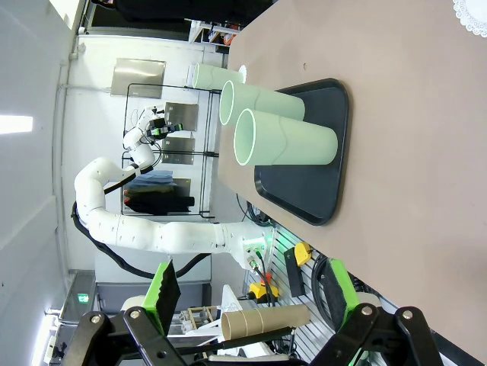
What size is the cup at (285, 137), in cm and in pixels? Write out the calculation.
Actual span ≈ 17.3 cm
Edges: (233, 137), (336, 137)
Span in the image = 336 - 233 = 103 px
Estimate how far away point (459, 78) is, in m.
0.229
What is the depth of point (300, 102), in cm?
53.2
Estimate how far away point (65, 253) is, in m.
3.885
